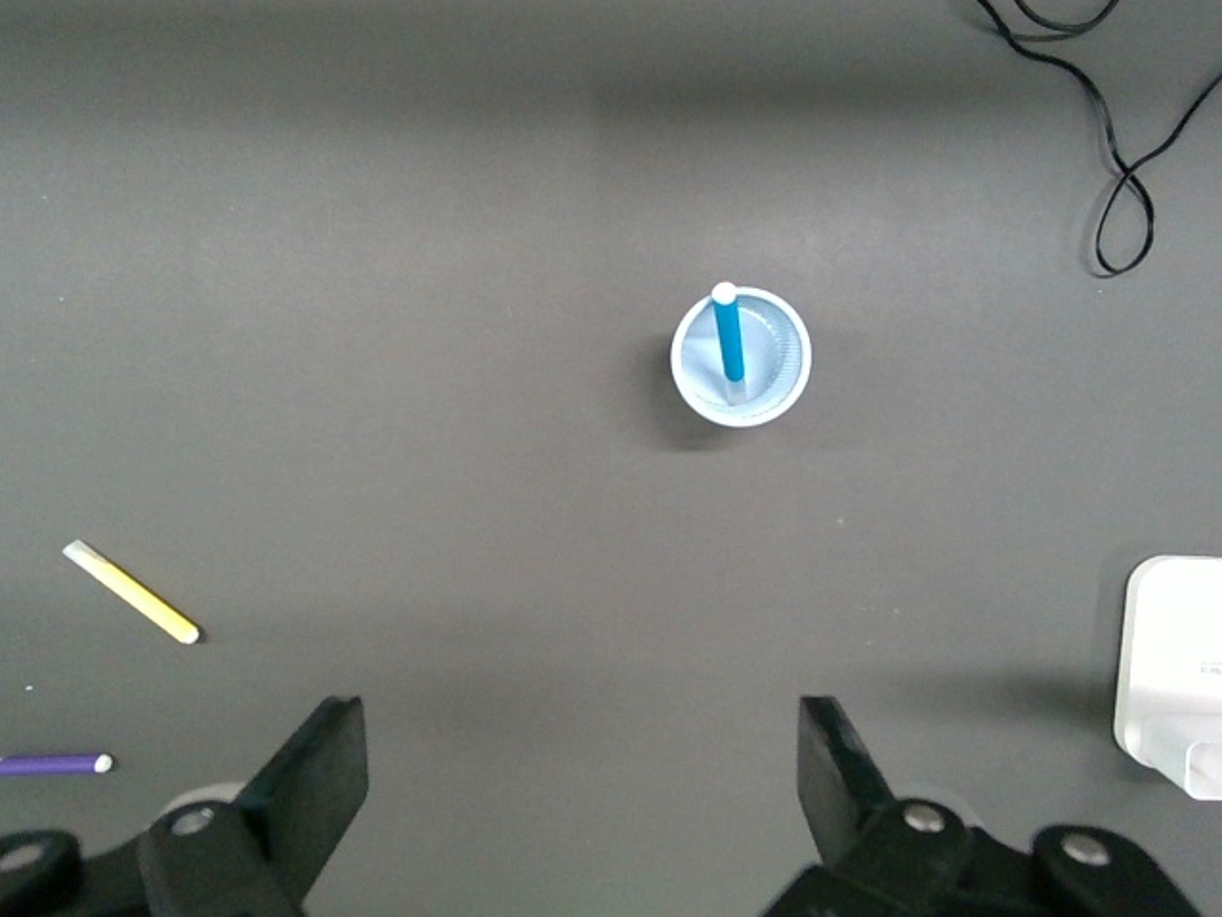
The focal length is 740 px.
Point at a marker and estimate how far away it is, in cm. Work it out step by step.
Pixel: (79, 553)
Endpoints: (69, 545), (197, 641)
Apparent size = √((197 − 69)² + (641 − 545)²) = 160 px
Real size ≈ 13.7 cm
Depth = focal length × real size ÷ apparent size = 740 × 13.7 ÷ 160 = 63.4 cm
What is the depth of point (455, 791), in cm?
63.1
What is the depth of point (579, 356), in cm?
58.3
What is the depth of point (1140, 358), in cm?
55.7
